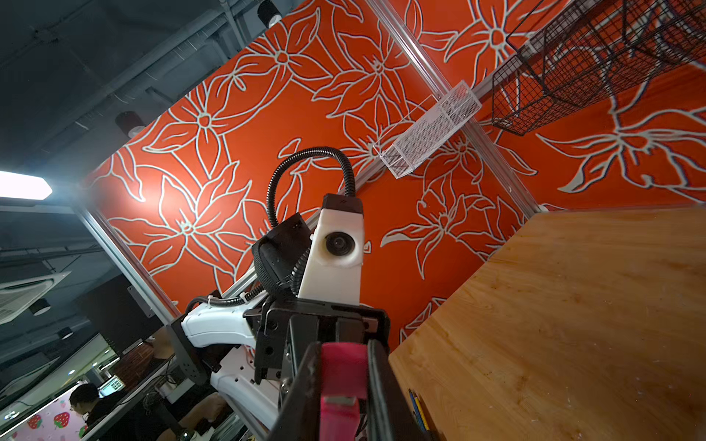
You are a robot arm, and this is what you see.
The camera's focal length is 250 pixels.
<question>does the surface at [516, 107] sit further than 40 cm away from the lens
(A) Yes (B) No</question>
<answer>A</answer>
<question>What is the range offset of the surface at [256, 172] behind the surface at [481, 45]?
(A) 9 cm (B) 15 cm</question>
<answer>B</answer>
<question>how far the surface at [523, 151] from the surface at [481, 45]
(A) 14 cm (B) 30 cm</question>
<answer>B</answer>
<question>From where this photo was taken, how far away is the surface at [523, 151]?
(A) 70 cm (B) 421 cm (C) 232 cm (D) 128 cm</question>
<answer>A</answer>
